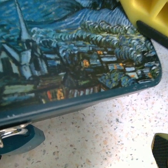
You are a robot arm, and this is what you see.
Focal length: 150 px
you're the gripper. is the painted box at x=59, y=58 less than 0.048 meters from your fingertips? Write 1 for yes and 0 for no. 0
